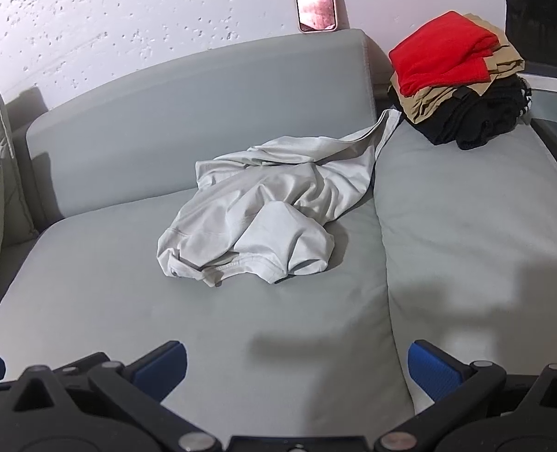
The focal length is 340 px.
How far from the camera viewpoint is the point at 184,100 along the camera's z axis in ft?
2.028

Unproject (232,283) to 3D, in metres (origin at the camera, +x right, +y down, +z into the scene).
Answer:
(-0.062, 0.077, 0.458)

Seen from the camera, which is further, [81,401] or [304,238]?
[304,238]

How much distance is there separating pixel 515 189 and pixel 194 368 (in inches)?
17.79

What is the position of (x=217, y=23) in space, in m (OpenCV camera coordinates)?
(-0.130, -0.421, 0.616)

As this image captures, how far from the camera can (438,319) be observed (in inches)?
12.82

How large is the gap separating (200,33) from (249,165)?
1.046 feet

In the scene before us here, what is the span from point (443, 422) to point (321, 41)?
24.70 inches

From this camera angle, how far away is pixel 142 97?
0.626 metres

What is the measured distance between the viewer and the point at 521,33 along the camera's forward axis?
21.84 inches

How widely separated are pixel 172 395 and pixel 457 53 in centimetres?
60.3

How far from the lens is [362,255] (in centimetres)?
45.0

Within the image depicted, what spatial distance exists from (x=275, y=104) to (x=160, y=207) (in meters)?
0.291

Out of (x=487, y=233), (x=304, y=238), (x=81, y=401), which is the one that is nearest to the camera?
(x=81, y=401)

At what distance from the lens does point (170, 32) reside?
631 mm

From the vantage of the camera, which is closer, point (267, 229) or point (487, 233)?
point (487, 233)

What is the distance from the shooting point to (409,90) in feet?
1.600

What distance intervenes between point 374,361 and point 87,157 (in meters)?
0.713

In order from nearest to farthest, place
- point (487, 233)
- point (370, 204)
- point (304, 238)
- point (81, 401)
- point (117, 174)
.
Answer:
point (81, 401), point (487, 233), point (304, 238), point (370, 204), point (117, 174)

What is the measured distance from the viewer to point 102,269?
0.547m

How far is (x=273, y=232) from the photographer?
0.438 meters

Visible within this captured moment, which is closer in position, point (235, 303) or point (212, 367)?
point (212, 367)

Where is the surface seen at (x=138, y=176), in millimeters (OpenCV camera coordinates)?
(-296, -109, 686)
